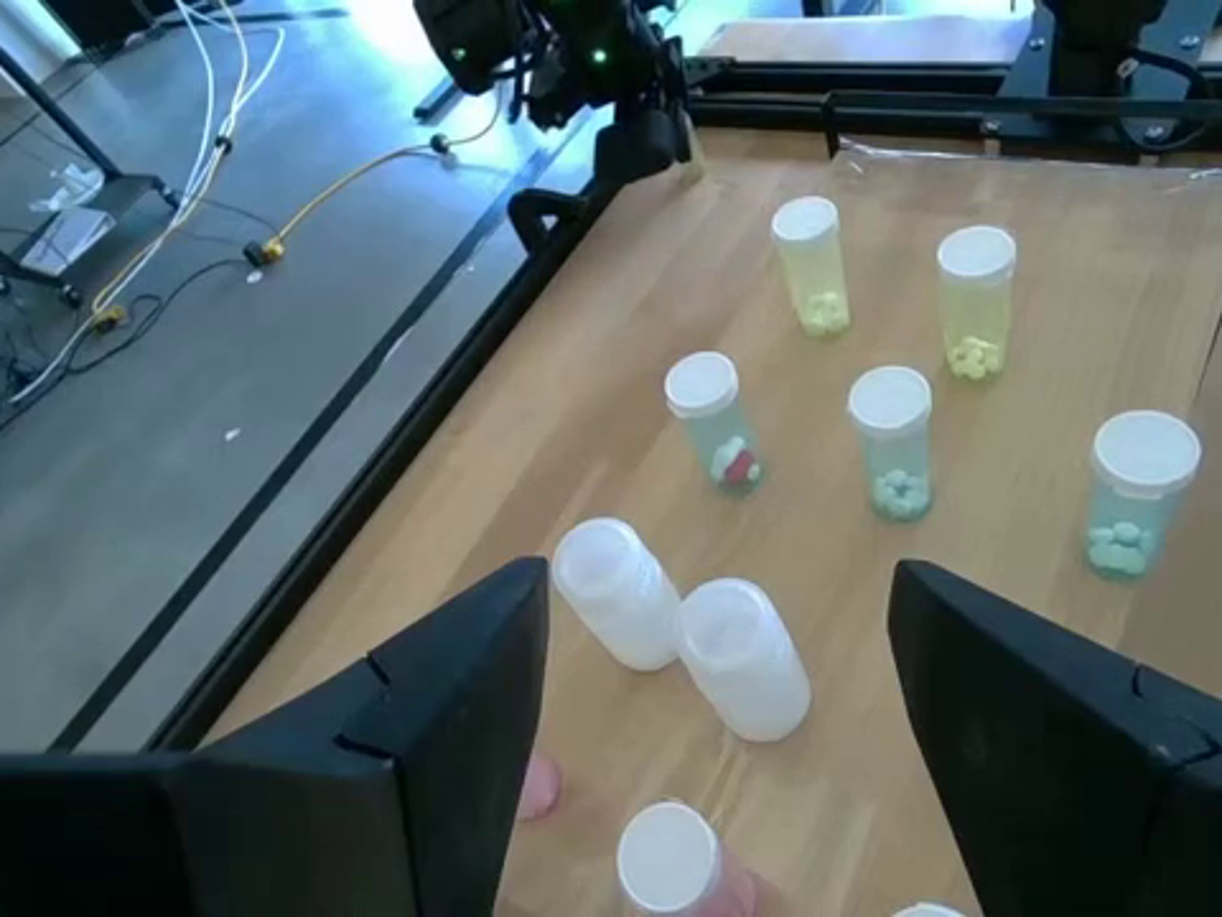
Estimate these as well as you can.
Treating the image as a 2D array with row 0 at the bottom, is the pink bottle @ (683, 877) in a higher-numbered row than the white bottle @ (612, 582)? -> no
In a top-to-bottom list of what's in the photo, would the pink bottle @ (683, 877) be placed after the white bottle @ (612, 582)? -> yes
